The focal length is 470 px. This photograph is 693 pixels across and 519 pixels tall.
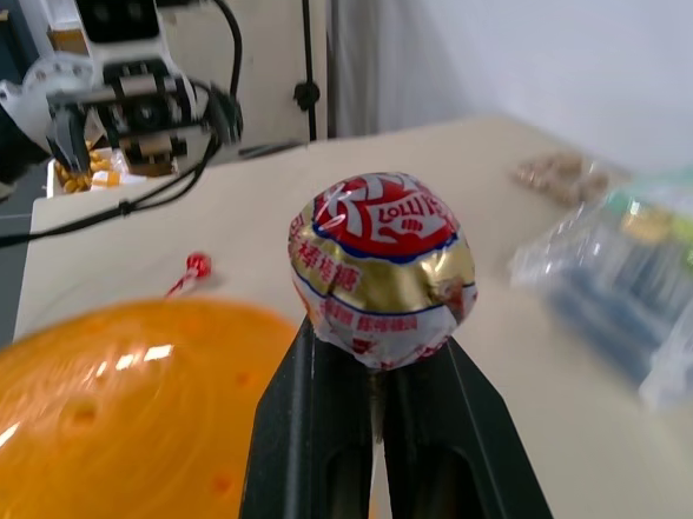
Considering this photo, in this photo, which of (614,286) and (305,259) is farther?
(614,286)

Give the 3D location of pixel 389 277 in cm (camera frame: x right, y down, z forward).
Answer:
(0.6, 0.2, 6.1)

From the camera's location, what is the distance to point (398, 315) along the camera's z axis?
0.201 feet

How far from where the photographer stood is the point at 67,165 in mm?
228

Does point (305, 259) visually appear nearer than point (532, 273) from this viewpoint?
Yes

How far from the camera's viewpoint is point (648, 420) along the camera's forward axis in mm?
333

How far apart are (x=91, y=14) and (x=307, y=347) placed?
10.37 inches

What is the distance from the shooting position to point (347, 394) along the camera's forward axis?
62 millimetres

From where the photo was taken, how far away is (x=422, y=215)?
0.216ft

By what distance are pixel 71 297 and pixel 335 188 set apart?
436 millimetres

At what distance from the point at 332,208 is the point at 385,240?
1.1 centimetres

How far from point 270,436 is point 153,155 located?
24.8 centimetres

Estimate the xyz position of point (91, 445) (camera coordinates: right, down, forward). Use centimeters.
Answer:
(-7.2, 5.2, 12.9)

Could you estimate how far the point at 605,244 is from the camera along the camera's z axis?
0.375m

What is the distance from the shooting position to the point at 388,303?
61mm

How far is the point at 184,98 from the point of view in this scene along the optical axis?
0.262 metres

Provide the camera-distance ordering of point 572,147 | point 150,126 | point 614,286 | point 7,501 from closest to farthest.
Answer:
1. point 7,501
2. point 150,126
3. point 614,286
4. point 572,147

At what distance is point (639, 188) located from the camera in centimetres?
37.7

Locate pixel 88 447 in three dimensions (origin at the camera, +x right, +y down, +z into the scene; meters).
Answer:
(-0.072, 0.053, 0.128)

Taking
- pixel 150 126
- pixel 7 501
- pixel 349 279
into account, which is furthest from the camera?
pixel 150 126

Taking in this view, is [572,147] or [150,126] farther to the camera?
[572,147]

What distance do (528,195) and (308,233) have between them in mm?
576
